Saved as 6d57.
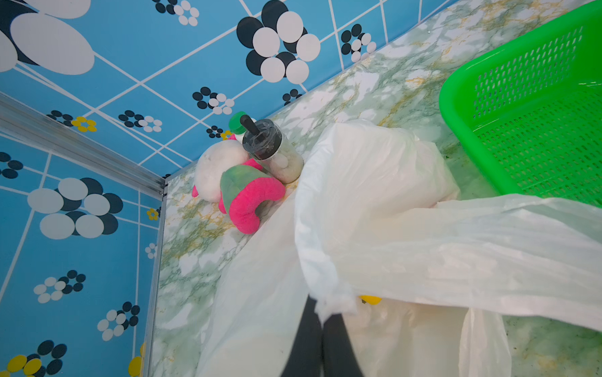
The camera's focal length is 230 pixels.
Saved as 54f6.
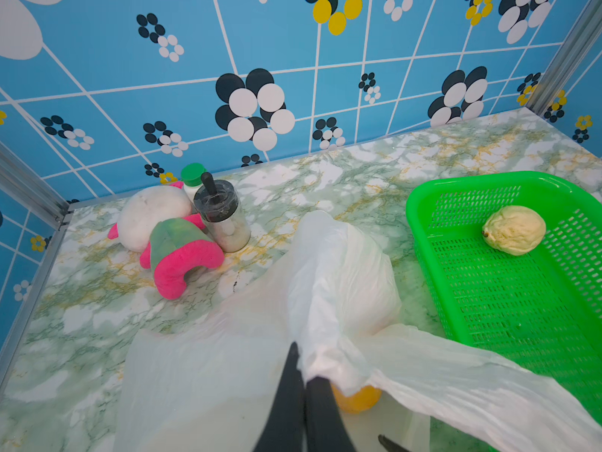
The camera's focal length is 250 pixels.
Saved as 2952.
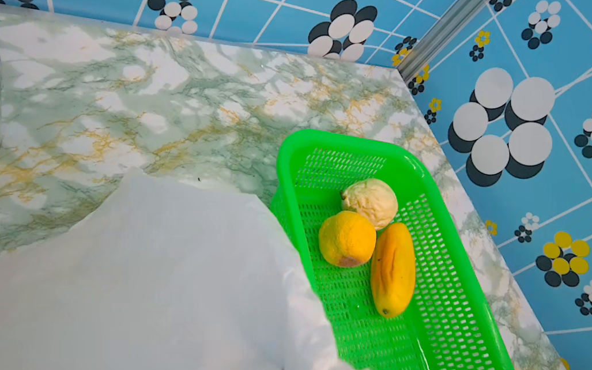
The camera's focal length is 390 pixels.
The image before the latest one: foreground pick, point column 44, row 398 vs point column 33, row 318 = point column 44, row 398
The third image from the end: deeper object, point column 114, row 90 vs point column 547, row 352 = point column 114, row 90
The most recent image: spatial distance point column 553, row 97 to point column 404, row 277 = 18.4 inches
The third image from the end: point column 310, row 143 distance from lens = 18.0 inches
